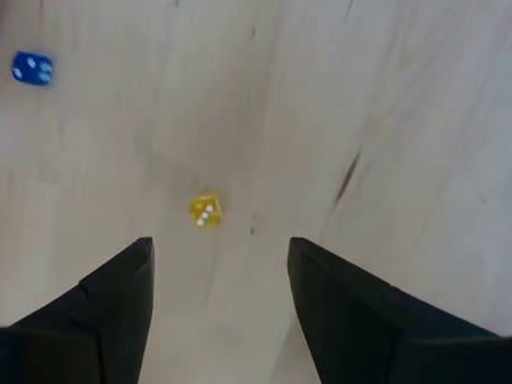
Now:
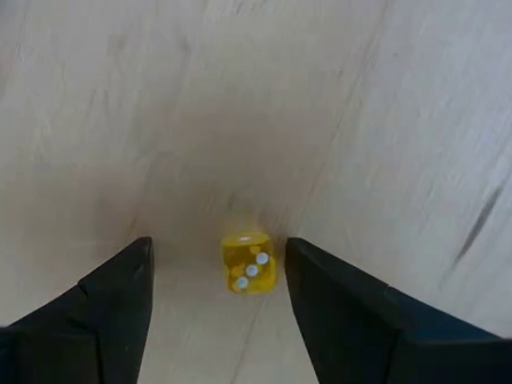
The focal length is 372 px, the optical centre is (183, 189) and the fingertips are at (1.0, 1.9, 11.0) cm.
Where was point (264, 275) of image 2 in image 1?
[212, 218]
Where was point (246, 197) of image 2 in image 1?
[204, 178]
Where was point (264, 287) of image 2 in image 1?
[213, 225]
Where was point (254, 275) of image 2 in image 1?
[207, 218]
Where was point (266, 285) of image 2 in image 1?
[214, 224]
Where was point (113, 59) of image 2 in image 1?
[117, 105]
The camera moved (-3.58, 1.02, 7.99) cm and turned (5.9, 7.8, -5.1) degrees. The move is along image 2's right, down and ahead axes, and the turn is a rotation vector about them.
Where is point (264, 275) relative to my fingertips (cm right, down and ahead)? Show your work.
Same point in image 1: (212, 218)
Lens distortion: small
With the camera's turn undone = (212, 218) rotated by (-5.9, -7.8, 5.1) degrees = (157, 257)
Shift in x = 157 - 264 = -107 px
Pixels from centre = 157 - 183 = -26 px
Depth = (focal length × move right - pixels from centre × move ahead) / shift = (372 × (-3.58) - (-26) × 7.99) / (-107) = (-1331.76 - (-207.74)) / (-107) = -1124.02 / (-107) = 10.5 cm
Right of the camera = (x - centre x) × depth / focal length = (264 - 183) × 10.5 / 372 = 2.3 cm
Down from the camera = (y - centre y) × depth / focal length = (275 - 189) × 10.5 / 372 = 2.4 cm
Offset = (right, down, depth) - fingertips = (2.3, 2.4, 10.5) - (1.0, 1.9, 11.0) = (1.3, 0.5, -0.5) cm
If I closed now, would that point be between the fingertips? yes
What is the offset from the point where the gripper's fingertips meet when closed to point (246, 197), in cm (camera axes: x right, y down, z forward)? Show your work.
Same point in image 1: (204, 178)
Lens distortion: small
With the camera's turn undone = (204, 178) rotated by (-5.9, -7.8, 5.1) degrees = (152, 216)
Shift in x = 152 - 246 = -94 px
Pixels from centre = 152 - 183 = -31 px
Depth = (focal length × move right - pixels from centre × move ahead) / shift = (372 × (-3.58) - (-31) × 7.99) / (-94) = (-1331.76 - (-247.69)) / (-94) = -1084.07 / (-94) = 11.5 cm
Right of the camera = (x - centre x) × depth / focal length = (246 - 183) × 11.5 / 372 = 1.9 cm
Down from the camera = (y - centre y) × depth / focal length = (197 - 189) × 11.5 / 372 = 0.2 cm
Offset = (right, down, depth) - fingertips = (1.9, 0.2, 11.5) - (1.0, 1.9, 11.0) = (0.9, -1.7, 0.5) cm
If I closed now, would that point be between the fingertips? maybe
